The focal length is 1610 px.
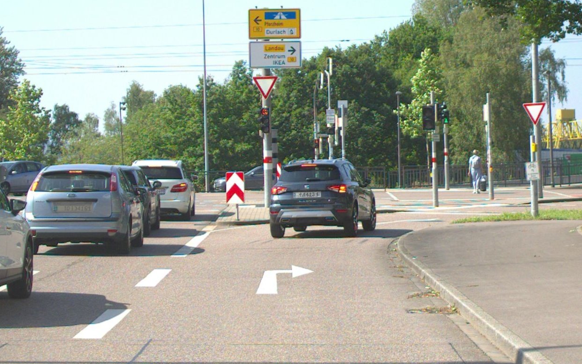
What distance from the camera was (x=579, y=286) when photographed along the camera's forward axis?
17426 millimetres

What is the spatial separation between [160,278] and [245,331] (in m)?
6.62

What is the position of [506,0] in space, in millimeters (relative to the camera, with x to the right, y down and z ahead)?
(3259, -2728, 24370)

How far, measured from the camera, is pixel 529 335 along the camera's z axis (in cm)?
1325

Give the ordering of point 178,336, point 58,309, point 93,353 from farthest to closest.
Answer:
1. point 58,309
2. point 178,336
3. point 93,353

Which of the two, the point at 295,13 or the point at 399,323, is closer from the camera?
the point at 399,323

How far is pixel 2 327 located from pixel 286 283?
5801mm

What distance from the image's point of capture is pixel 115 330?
14541mm

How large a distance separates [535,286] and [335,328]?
147 inches

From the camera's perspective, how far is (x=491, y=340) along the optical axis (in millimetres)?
13886

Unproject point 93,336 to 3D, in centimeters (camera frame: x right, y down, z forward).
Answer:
(-172, 134, 1404)

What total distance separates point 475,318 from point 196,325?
2.81m

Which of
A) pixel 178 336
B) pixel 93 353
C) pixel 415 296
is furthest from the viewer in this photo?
pixel 415 296

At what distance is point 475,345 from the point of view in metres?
13.5

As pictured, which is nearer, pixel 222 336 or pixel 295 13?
pixel 222 336

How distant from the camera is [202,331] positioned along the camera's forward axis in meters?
14.6

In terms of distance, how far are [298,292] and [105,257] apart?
7208 millimetres

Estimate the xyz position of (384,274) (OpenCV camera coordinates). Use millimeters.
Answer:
(1254, 1237, 21684)

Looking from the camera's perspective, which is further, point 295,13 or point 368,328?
point 295,13

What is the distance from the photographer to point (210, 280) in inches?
802

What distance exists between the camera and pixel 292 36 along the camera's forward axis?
166 feet

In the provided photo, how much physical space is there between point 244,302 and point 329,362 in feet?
17.1

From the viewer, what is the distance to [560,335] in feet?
42.9
